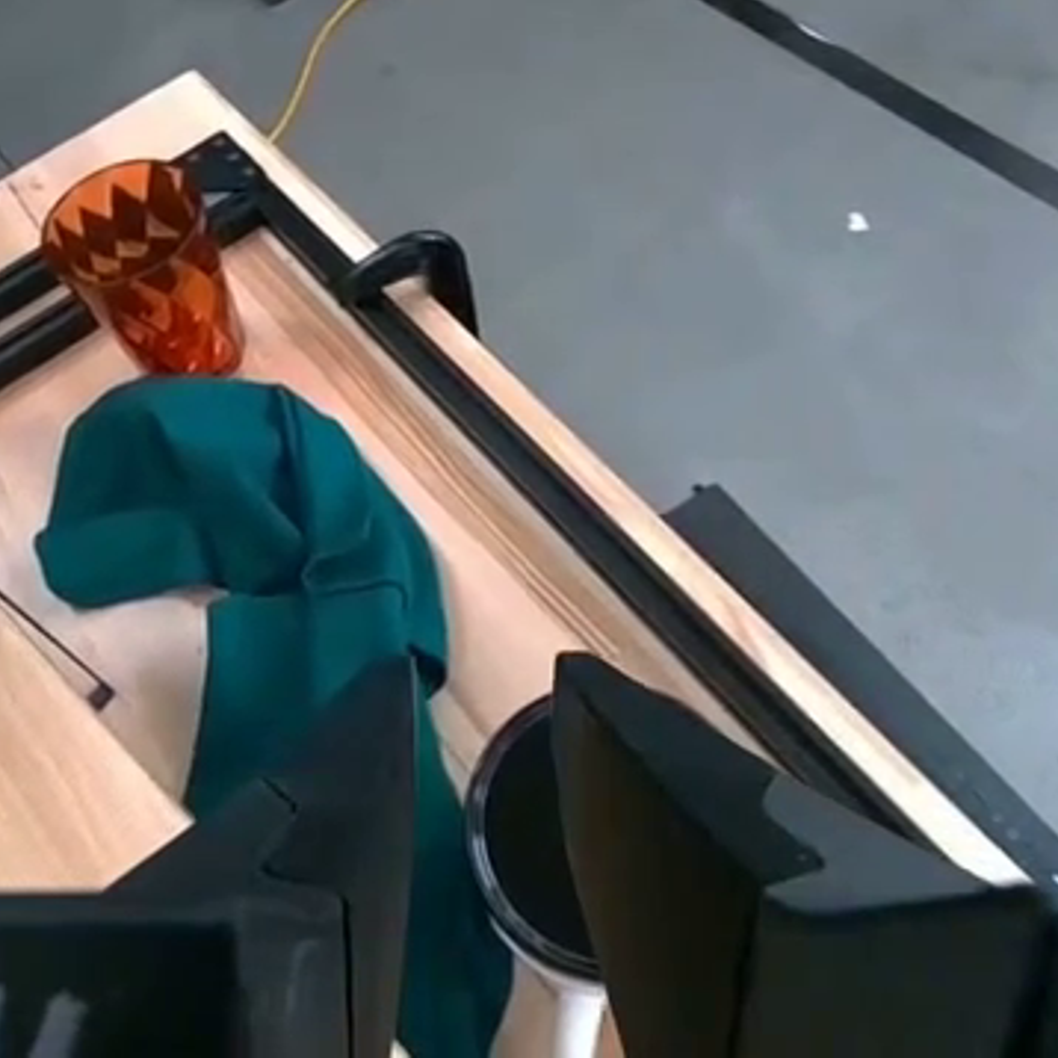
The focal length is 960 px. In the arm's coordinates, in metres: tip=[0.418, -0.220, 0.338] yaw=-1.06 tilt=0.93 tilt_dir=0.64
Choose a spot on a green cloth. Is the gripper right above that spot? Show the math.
Green cloth: pixel (223, 495)
Going straight down, the gripper lands at: (562, 974)
Gap right in the picture ≈ -0.156 m
Gap up in the picture ≈ 0.232 m
Picture right, in the arm's axes = (cos(yaw), sin(yaw)) = (cos(-1.06), sin(-1.06)) = (0.489, -0.872)
Picture up, in the arm's axes = (-sin(yaw), cos(yaw)) = (0.872, 0.489)
Move = gap right · picture right + gap up · picture up = -0.156 · (0.489, -0.872) + 0.232 · (0.872, 0.489) = (0.126, 0.249) m
New position = tip + move = (0.418, -0.220) + (0.126, 0.249) = (0.544, 0.029) m
Distance to move = √(0.126² + 0.249²) = 0.279 m
Lined up (within 0.02 m)? 0.279 ≥ 0.02, so no
